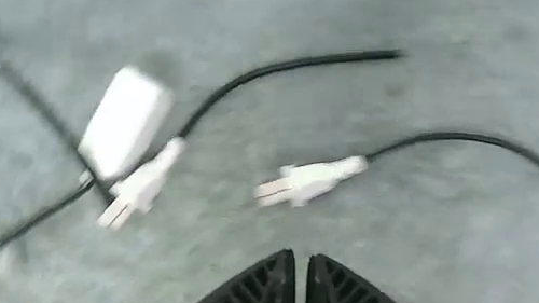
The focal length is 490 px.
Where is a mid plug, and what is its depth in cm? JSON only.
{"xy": [143, 187], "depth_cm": 23.6}
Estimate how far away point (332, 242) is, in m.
0.254
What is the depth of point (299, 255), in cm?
25.4
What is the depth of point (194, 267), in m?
0.254
